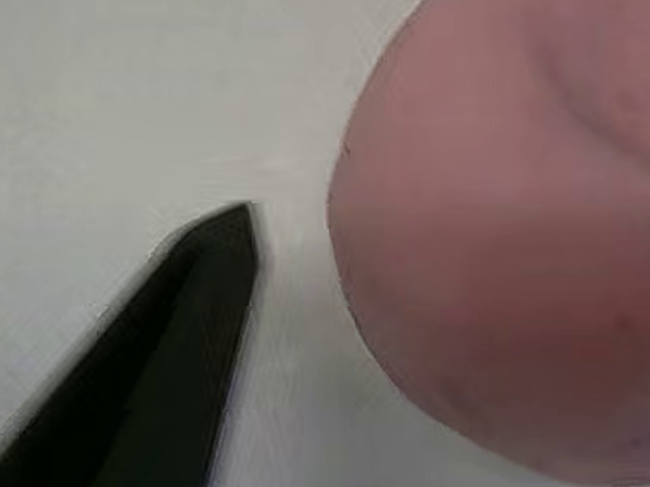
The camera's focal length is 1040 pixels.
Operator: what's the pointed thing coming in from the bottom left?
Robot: a gripper finger
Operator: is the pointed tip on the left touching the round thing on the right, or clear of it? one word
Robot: clear
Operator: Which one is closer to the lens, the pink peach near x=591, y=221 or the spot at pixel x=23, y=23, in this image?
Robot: The pink peach near x=591, y=221 is closest.
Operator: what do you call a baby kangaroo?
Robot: a joey
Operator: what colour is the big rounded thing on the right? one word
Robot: pink
